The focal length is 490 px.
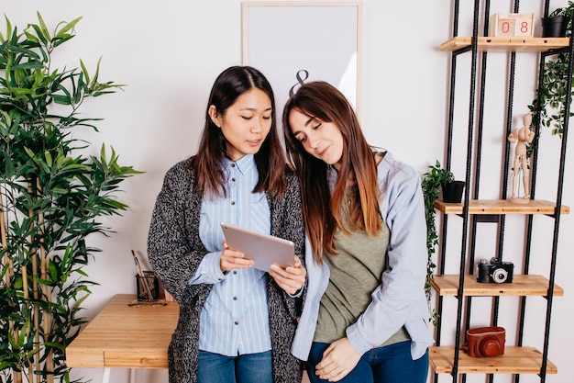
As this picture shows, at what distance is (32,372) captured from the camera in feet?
6.70

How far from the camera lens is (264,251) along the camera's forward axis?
1.29 meters

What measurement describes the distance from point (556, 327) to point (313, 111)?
65.9 inches

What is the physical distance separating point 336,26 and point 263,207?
962 mm

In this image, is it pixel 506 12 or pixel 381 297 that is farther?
pixel 506 12

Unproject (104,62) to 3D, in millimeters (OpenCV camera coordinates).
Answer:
(-796, -562, 2127)

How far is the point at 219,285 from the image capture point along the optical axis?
1497 millimetres

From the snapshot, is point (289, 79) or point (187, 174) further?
point (289, 79)

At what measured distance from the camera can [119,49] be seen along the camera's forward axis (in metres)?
2.11

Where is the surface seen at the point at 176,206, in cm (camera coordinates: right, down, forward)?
(-34, 5, 151)

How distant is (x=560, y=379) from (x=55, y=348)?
2.32 metres

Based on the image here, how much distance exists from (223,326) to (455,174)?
128cm

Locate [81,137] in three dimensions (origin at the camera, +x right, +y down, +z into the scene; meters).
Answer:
(-0.93, -0.24, 2.19)

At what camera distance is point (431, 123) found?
214 centimetres

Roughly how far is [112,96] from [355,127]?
122cm

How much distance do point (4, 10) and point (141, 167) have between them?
892 millimetres

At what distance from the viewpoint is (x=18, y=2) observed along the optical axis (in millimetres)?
2107

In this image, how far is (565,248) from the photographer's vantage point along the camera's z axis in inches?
86.7

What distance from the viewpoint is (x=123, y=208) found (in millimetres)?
2023

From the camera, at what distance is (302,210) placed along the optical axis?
1521 mm

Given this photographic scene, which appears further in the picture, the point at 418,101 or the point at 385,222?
the point at 418,101
